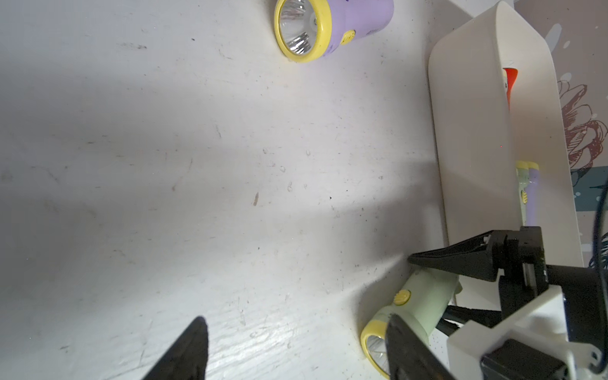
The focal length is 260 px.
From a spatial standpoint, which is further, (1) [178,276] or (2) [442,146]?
(2) [442,146]

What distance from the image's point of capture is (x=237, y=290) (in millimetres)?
164

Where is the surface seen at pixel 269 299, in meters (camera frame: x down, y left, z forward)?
(0.068, 0.023, 0.177)

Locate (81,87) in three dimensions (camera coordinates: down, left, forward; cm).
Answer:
(-4.7, 10.8, 12.1)

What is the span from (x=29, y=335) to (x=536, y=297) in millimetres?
290

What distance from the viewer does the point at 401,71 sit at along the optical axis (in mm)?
289

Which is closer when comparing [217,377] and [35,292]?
[35,292]

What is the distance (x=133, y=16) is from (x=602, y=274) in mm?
332

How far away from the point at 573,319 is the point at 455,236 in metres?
0.126

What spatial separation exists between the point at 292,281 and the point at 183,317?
73 millimetres

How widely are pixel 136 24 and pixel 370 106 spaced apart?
0.195m

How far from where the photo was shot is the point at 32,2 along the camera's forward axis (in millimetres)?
111

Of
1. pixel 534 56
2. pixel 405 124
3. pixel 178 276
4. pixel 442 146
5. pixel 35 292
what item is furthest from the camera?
pixel 534 56

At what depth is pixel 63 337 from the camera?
0.377 ft

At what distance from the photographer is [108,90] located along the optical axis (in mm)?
127

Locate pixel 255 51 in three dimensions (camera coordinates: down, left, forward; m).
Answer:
(-0.092, 0.035, 0.180)

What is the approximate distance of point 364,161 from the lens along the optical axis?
0.798ft

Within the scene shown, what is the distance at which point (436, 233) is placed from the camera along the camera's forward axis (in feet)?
1.016

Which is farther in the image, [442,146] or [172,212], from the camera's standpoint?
[442,146]

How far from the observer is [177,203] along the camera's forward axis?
14.5 centimetres

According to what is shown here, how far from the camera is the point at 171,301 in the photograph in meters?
0.142

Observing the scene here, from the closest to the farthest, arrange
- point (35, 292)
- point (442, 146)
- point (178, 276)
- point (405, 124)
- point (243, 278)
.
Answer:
1. point (35, 292)
2. point (178, 276)
3. point (243, 278)
4. point (405, 124)
5. point (442, 146)

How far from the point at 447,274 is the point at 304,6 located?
0.247 meters
